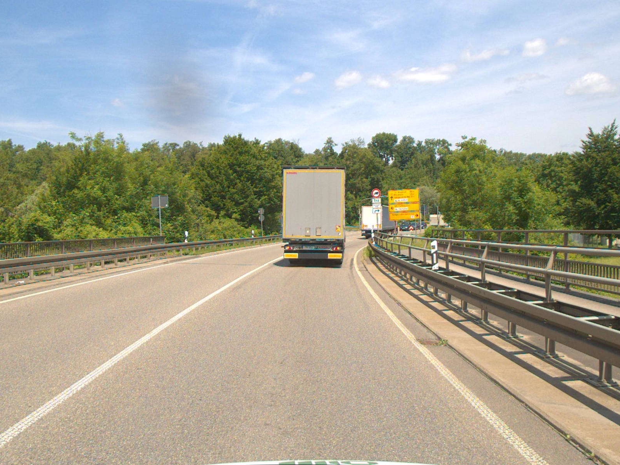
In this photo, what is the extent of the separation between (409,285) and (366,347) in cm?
831

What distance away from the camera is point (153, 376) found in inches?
257

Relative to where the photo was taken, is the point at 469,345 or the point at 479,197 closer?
the point at 469,345

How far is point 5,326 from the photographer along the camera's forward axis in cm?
956

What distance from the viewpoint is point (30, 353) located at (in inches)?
298

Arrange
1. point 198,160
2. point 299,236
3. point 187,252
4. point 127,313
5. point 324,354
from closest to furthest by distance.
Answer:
point 324,354 < point 127,313 < point 299,236 < point 187,252 < point 198,160

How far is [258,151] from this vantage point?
6906 cm

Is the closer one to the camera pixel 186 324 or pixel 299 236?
pixel 186 324

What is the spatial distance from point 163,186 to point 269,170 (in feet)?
103

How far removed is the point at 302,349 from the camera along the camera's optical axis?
8102 mm

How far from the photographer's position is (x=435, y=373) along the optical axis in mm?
6767

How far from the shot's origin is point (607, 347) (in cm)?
535

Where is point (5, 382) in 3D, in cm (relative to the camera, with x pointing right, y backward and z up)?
(-305, -620, -143)

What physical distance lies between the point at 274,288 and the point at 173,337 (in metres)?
7.38

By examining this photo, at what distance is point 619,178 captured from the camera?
6798 cm

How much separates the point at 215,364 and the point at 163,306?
5.17 meters

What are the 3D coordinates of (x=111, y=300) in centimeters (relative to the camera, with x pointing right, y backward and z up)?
(-418, -1306, -137)

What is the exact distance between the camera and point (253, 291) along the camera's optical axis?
15.6m

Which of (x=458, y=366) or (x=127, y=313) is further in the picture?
(x=127, y=313)

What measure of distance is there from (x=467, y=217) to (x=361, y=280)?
17.6 meters

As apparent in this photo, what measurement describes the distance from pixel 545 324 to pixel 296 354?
115 inches

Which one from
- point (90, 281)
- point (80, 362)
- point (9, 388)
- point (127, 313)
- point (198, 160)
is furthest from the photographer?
point (198, 160)

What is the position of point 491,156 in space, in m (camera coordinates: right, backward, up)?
(10.27, -35.62, 4.10)
